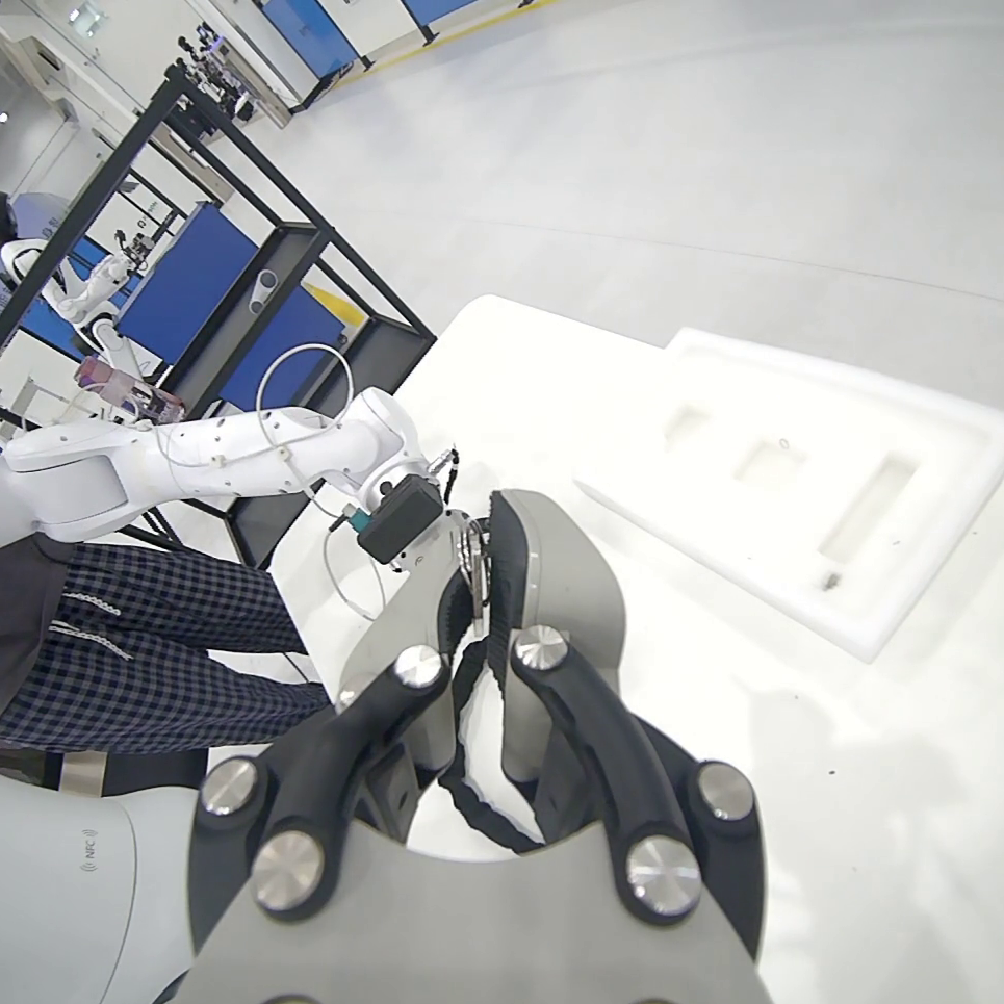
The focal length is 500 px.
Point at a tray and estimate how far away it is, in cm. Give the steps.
Location: (806, 468)
Edge pixels: (662, 372), (954, 548)
Span in the image = sqrt((954 - 662)^2 + (548 - 372)^2) = 341 px
Actual span: about 29.7 cm
Distance = focal length * actual span / span in the image = 500 * 29.7 / 341 = 43.5 cm
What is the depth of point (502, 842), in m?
0.426
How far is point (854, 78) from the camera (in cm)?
139.2
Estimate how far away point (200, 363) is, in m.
1.213
